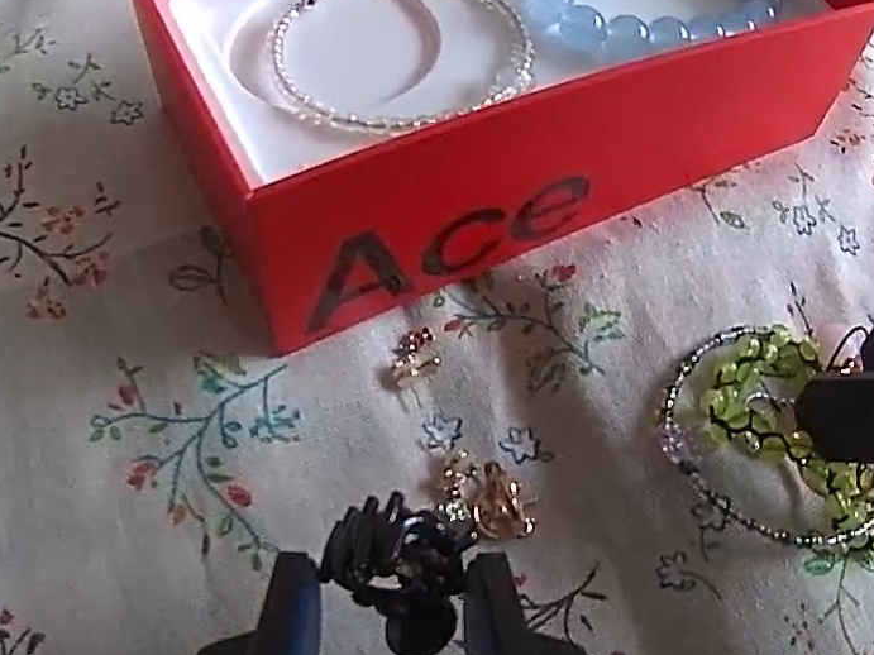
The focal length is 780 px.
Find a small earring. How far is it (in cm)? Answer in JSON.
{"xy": [500, 508], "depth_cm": 16.3}
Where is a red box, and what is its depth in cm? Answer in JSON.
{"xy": [339, 240], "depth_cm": 14.6}
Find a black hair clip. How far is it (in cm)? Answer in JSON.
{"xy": [395, 544], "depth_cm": 11.9}
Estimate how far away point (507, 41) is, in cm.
17.2
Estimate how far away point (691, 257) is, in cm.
18.5
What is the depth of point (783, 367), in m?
0.171
